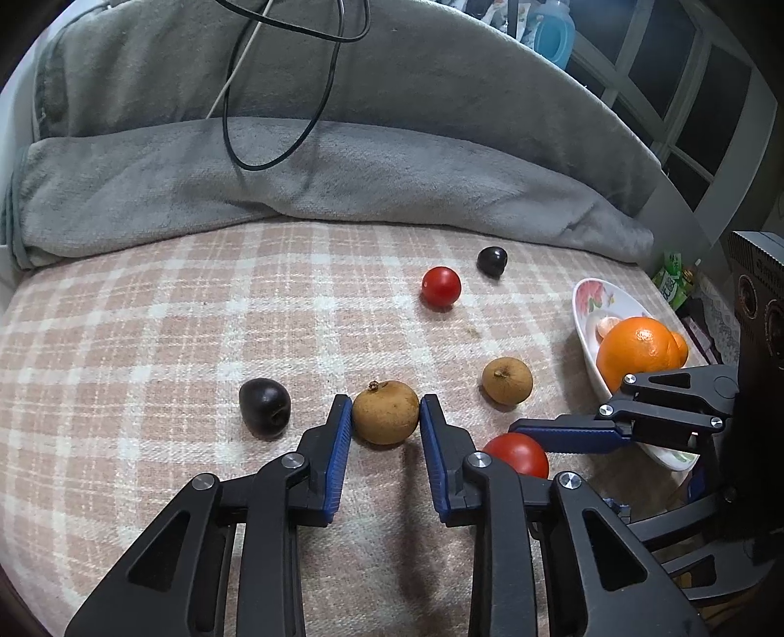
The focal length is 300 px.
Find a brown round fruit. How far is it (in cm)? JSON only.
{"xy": [385, 414], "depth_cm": 10.9}
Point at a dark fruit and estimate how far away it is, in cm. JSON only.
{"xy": [265, 401], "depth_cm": 10.5}
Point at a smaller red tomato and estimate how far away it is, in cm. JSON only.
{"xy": [521, 452], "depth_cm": 10.8}
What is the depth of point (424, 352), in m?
0.162
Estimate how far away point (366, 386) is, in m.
0.140
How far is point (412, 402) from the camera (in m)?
0.115
